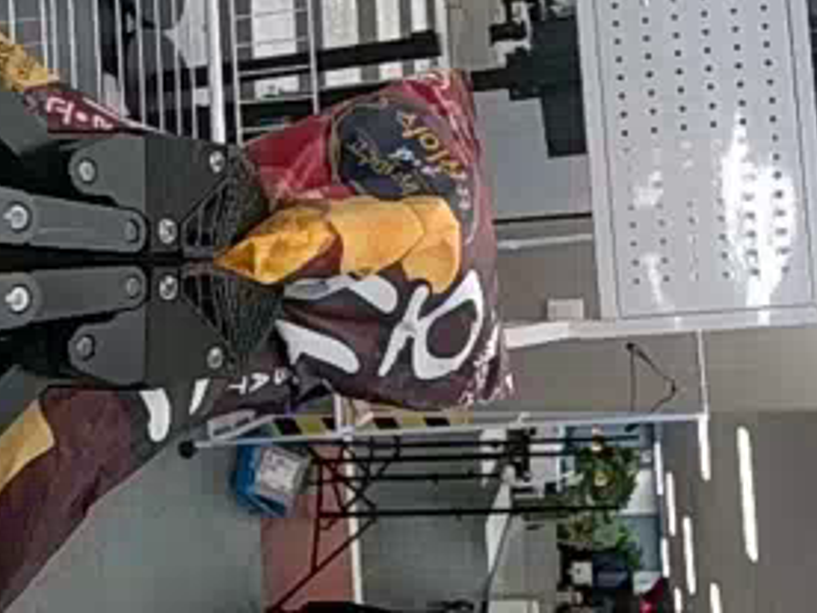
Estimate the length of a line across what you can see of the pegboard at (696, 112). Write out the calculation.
Actual size ≈ 19.4 cm
Opposite edges: (586, 121), (813, 103)
Apparent size = sqrt((813 - 586)^2 + (121 - 103)^2) = 228 px
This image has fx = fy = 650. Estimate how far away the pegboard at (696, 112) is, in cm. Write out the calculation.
Distance from the camera = focal length * actual size / apparent size = 650 * 19.4 / 228 = 55.3 cm
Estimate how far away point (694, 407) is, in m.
2.149
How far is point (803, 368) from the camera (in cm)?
211.4
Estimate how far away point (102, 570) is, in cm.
168.2
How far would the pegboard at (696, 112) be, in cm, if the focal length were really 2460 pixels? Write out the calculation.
Distance from the camera = focal length * actual size / apparent size = 2460 * 19.4 / 228 = 209.3 cm
